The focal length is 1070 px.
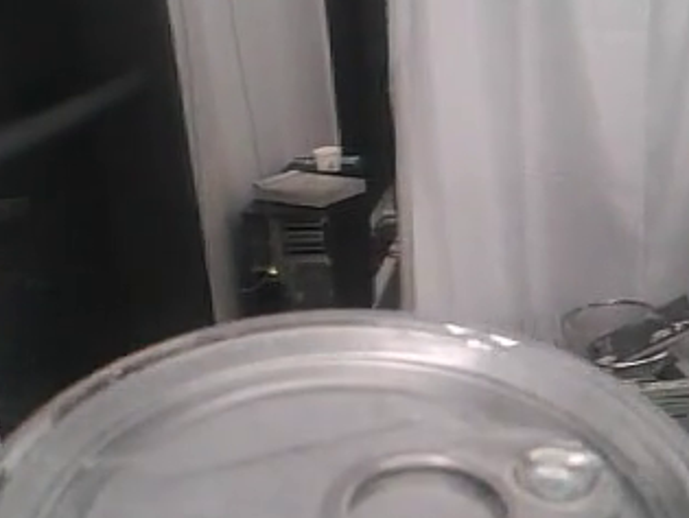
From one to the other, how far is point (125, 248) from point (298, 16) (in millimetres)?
837

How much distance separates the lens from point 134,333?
217.8 cm

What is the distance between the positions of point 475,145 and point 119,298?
2.547ft

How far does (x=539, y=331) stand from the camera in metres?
2.035

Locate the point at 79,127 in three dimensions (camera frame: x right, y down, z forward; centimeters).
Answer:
(-46.1, -22.9, 187.1)

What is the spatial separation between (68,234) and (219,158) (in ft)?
1.133

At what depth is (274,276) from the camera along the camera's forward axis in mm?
2291

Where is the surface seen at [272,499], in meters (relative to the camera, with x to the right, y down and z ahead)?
(-0.006, 0.020, 0.088)

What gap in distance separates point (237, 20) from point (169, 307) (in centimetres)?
65.1

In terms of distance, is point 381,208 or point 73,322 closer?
point 73,322

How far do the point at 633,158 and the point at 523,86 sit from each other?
0.234 m

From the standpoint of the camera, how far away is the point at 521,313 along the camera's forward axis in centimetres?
203.1

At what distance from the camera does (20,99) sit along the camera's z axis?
6.191 ft

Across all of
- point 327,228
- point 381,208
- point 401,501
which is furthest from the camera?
point 381,208

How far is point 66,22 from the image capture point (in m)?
2.038

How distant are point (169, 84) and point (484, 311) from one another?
733 millimetres

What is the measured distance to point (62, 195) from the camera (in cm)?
205.5

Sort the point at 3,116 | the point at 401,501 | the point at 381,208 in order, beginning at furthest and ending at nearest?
1. the point at 381,208
2. the point at 3,116
3. the point at 401,501

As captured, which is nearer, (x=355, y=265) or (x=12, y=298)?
(x=12, y=298)

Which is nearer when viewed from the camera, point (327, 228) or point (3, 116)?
point (3, 116)

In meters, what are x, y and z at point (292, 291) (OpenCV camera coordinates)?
(-0.112, 0.070, 2.293)

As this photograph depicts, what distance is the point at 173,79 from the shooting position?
2.015 metres

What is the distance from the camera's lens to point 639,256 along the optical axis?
1.977 metres
